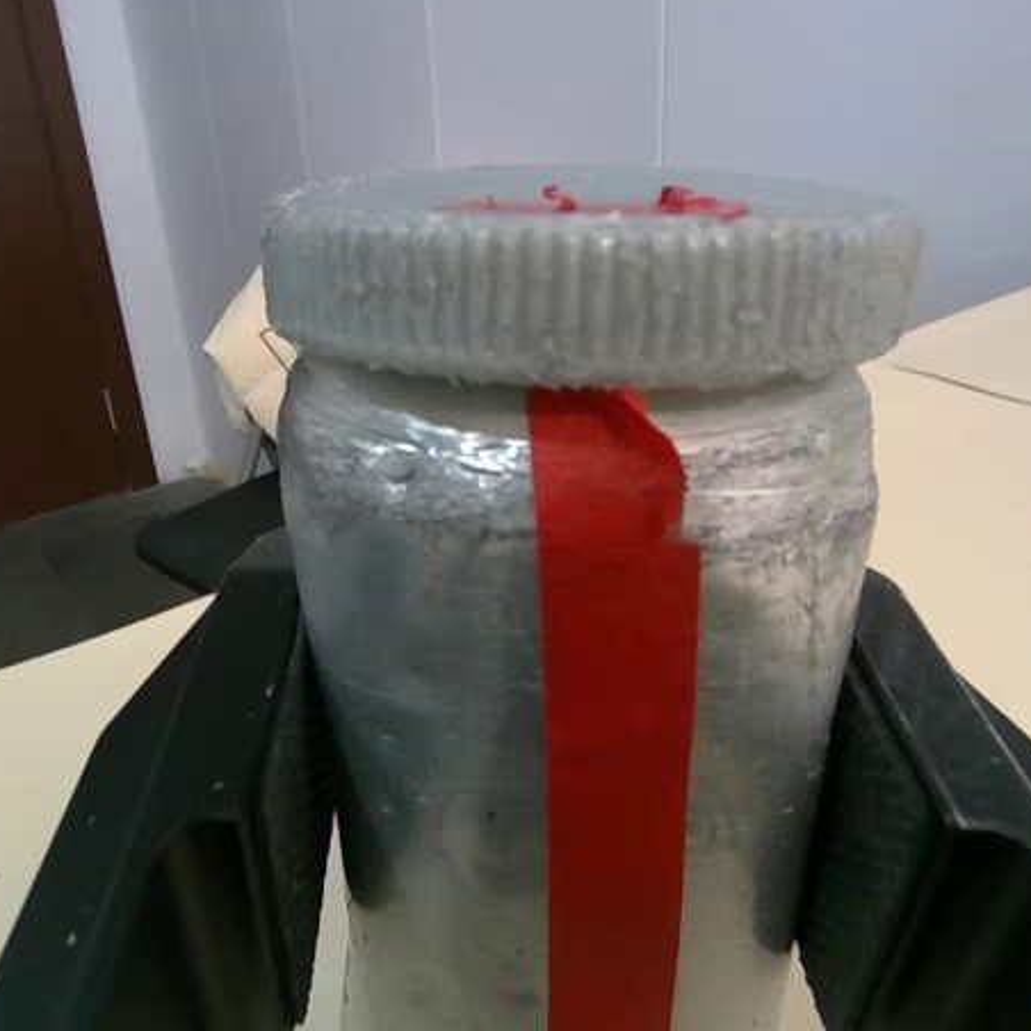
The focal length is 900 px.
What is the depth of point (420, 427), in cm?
5.8
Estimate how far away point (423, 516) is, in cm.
5.7
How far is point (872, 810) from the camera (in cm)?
6.2
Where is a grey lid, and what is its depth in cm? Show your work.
Location: (395, 272)
Edges: (265, 277), (913, 277)
Size in the image = 913 - 265 = 648 px
True size ~ 4.4 cm
Distance = focal length * true size / size in the image = 900 * 4.4 / 648 = 6.1 cm
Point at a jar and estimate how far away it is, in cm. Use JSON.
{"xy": [436, 295], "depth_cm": 5.5}
